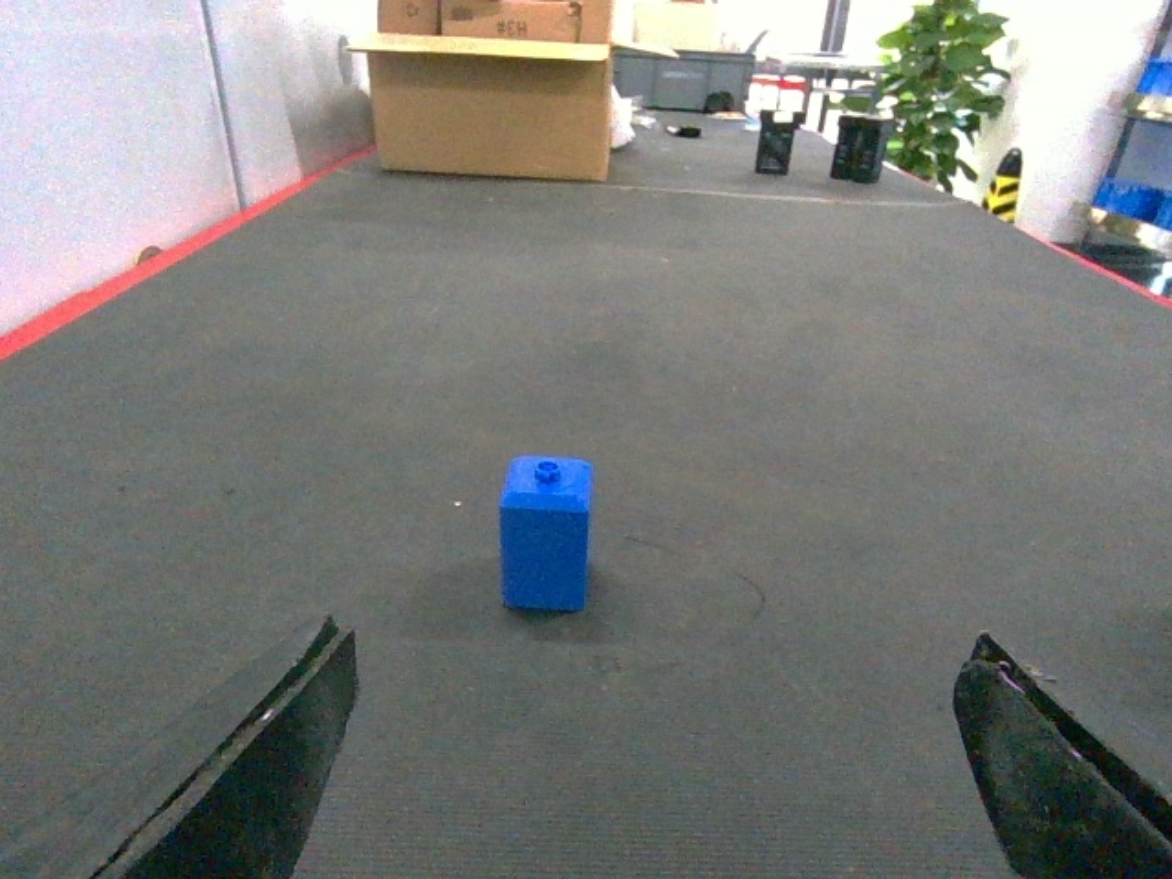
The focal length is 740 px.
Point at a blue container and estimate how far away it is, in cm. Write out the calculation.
Pixel: (546, 489)
Opposite edges: (540, 609), (547, 457)
Apparent span = √((547 − 540)² + (609 − 457)²) = 152 px
Physical span ≈ 8.2 cm
Depth = focal length × physical span ÷ apparent span = 740 × 8.2 ÷ 152 = 39.9 cm
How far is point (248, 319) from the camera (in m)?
0.745
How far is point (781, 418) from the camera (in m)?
0.610
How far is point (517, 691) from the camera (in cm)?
35.1
